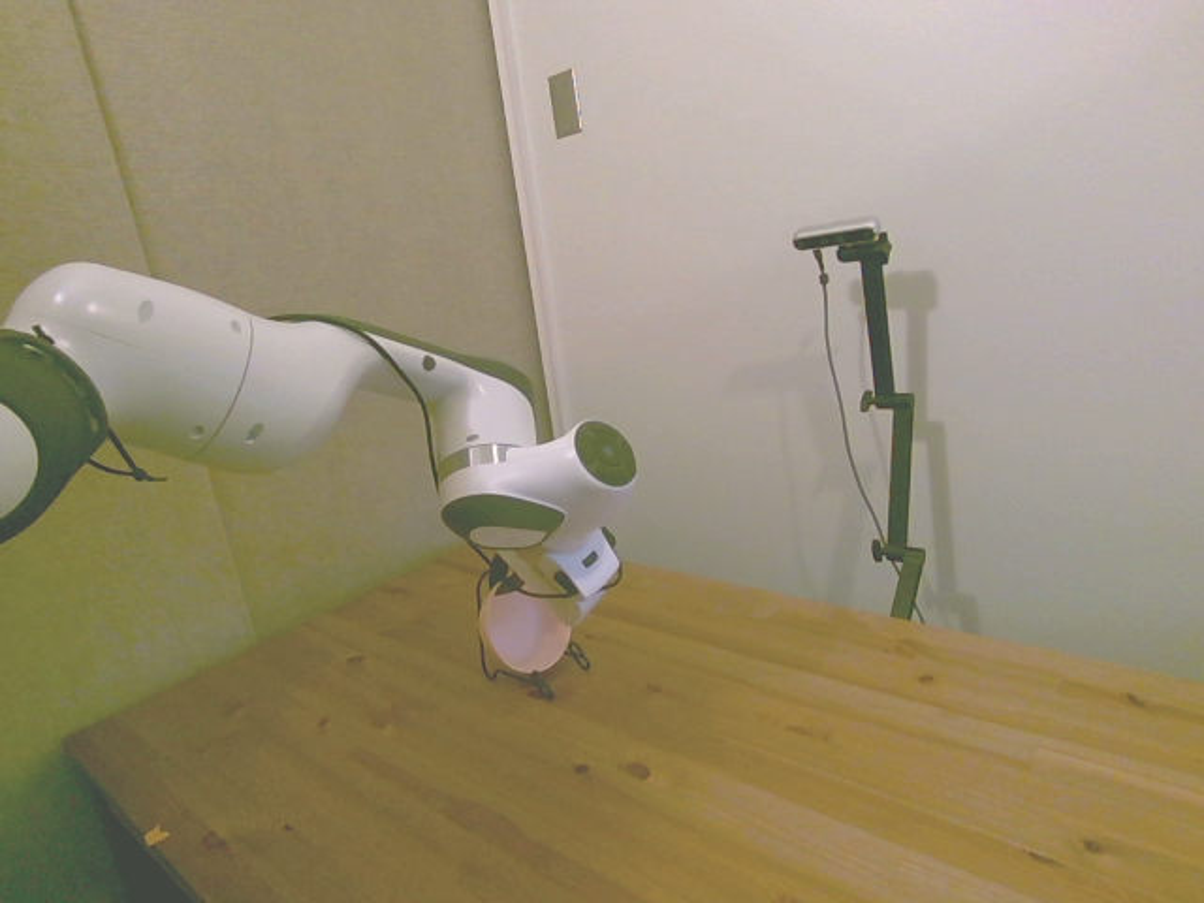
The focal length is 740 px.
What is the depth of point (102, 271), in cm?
42.5
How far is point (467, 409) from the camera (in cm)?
67.3
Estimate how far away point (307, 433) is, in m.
0.503
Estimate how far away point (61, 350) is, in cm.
39.9
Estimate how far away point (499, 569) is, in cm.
88.1
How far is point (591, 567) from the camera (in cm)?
76.9
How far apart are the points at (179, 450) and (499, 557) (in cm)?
44.4
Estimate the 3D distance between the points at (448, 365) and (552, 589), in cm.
28.7
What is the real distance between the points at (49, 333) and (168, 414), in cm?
7.1
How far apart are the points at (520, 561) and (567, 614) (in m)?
0.078
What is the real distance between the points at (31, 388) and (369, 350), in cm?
25.1
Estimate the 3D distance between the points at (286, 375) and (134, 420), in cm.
9.0
